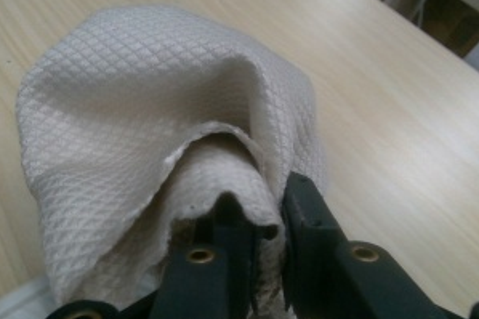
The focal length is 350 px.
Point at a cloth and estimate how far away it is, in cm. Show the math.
Location: (165, 109)
Endpoints: (23, 161), (280, 196)
Apparent size = sqrt((280 - 23)^2 + (196 - 161)^2) = 259 px
Physical size: about 6.7 cm
Depth = focal length * physical size / apparent size = 350 * 6.7 / 259 = 9.1 cm
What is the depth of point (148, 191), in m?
0.08
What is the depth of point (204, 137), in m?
0.09
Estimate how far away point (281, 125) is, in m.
0.09
